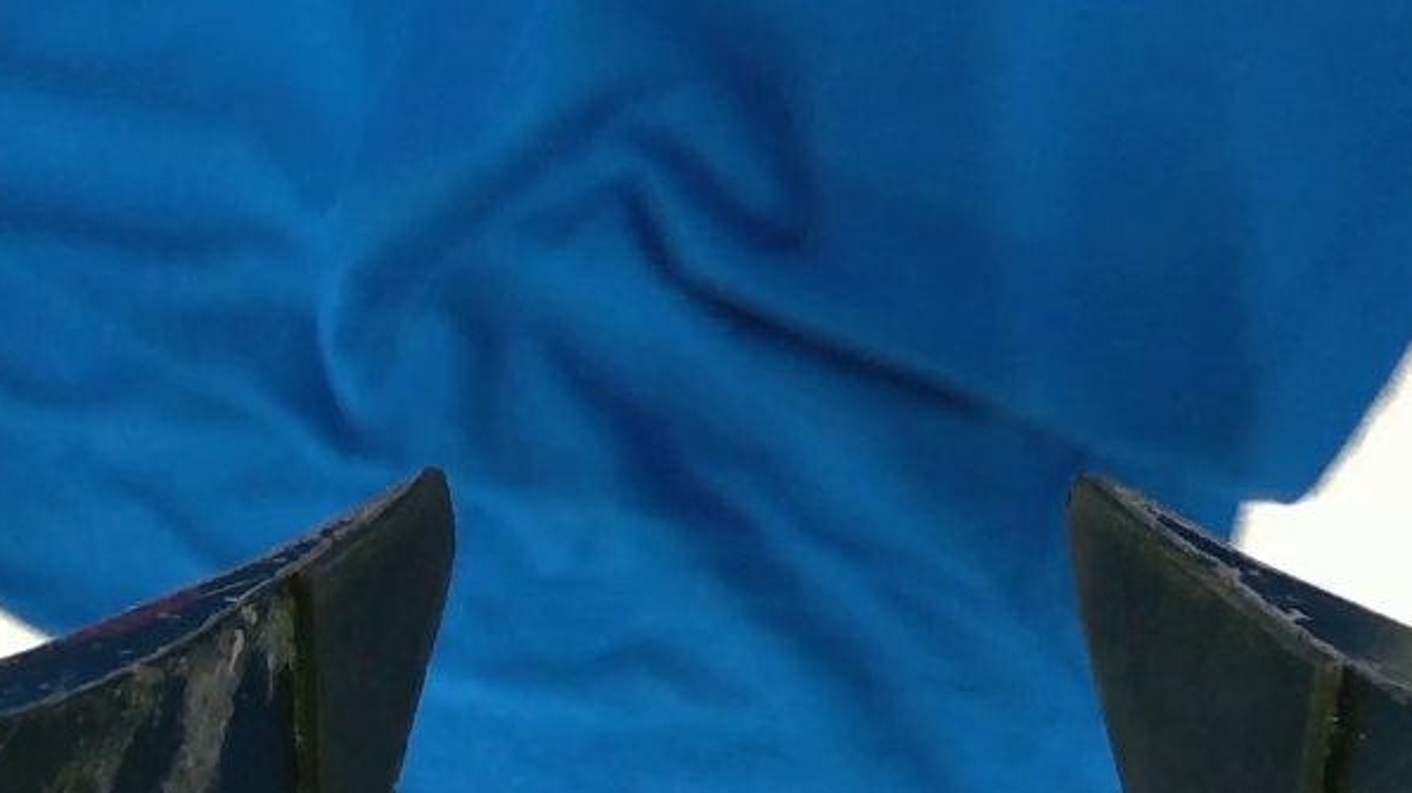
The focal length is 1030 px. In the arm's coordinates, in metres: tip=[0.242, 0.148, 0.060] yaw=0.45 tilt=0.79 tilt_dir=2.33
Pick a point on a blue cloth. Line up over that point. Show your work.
Blue cloth: at (773, 166)
Going straight down, the gripper lands at: (832, 437)
Error right in the picture ≈ -0.011 m
Error up in the picture ≈ 0.050 m
Picture right, in the arm's axes = (cos(yaw), sin(yaw)) = (cos(0.45), sin(0.45)) = (0.900, 0.435)
Picture up, in the arm's axes = (-sin(yaw), cos(yaw)) = (-0.435, 0.900)
Move = error right · picture right + error up · picture up = -0.011 · (0.900, 0.435) + 0.050 · (-0.435, 0.900) = (-0.032, 0.040) m
Target = tip + move = (0.242, 0.148) + (-0.032, 0.040) = (0.210, 0.188) m
Length of the move = √((-0.032)² + 0.040²) = 0.051 m
Lined up already (within 0.02 m)? 0.051 ≥ 0.02, so no
